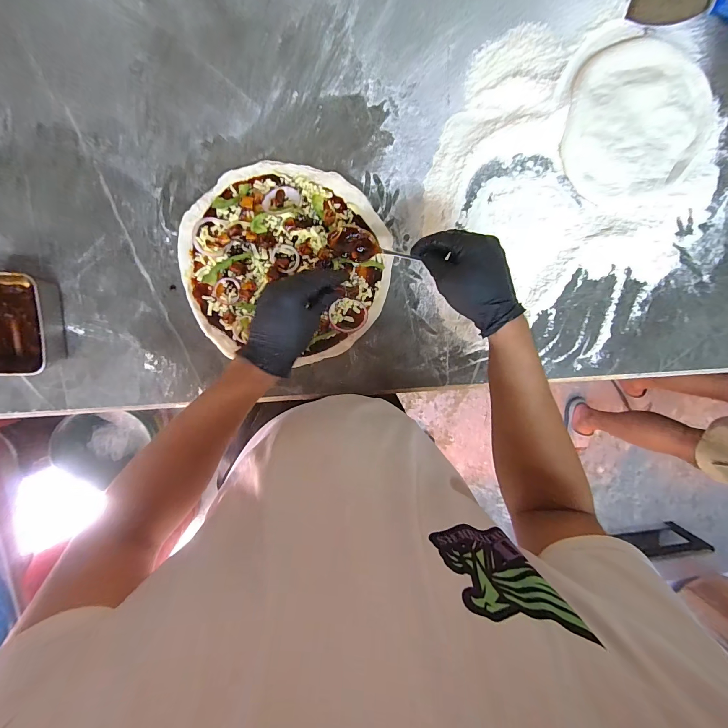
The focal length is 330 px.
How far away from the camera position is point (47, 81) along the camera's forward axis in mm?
441

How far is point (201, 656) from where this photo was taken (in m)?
0.19

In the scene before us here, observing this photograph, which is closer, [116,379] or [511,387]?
[511,387]

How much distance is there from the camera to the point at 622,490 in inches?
68.93

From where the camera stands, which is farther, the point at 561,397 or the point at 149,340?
the point at 561,397

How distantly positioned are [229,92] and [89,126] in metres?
0.20

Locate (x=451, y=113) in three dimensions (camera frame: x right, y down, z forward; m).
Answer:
(0.130, -0.374, 0.489)

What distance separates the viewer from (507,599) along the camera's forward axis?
21.2 cm

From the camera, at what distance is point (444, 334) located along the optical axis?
541 mm

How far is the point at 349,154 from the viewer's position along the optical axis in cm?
48.5

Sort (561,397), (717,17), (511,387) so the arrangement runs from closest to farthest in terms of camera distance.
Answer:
(511,387) → (717,17) → (561,397)

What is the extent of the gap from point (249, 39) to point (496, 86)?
0.36 meters

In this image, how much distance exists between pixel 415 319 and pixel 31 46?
24.98 inches

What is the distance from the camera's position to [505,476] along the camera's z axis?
406 mm

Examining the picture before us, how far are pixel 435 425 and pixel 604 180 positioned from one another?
1191 mm

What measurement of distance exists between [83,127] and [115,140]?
0.04m

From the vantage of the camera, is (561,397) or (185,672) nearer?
(185,672)

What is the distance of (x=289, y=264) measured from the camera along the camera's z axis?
492 millimetres

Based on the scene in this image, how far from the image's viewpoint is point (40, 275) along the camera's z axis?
47.7 cm

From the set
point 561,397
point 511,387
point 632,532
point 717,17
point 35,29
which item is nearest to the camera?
point 511,387

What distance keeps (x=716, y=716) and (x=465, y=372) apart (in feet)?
1.39

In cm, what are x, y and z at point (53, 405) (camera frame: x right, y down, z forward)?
(-47.2, 6.3, 49.7)

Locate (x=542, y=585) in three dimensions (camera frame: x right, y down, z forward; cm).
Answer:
(12.2, 15.0, 22.3)
